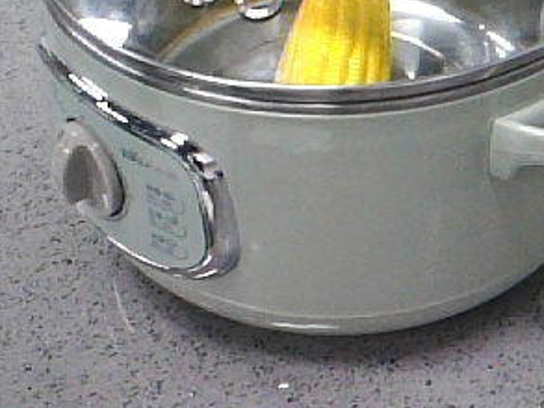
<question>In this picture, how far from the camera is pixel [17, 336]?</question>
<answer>It's about 16.2 inches away.</answer>
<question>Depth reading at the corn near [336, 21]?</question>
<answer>About 16.1 inches.</answer>
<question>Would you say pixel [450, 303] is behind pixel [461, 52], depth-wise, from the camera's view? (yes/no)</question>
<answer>No</answer>
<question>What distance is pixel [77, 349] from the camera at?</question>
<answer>15.9 inches, roughly.</answer>
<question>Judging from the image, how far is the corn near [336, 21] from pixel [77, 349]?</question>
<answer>Straight line: 7.3 inches.</answer>
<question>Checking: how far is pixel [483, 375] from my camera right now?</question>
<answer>Roughly 14.9 inches.</answer>
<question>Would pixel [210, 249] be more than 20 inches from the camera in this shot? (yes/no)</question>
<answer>No</answer>
